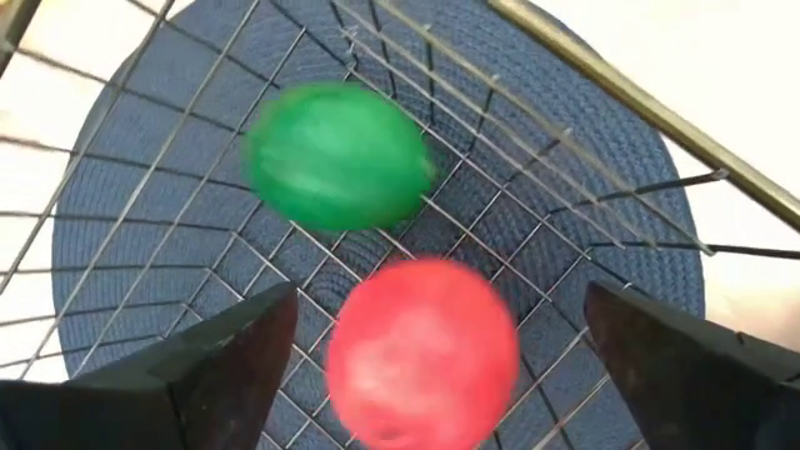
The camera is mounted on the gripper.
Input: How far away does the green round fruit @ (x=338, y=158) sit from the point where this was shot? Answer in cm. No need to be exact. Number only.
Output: 14
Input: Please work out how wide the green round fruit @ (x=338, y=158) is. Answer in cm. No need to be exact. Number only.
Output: 7
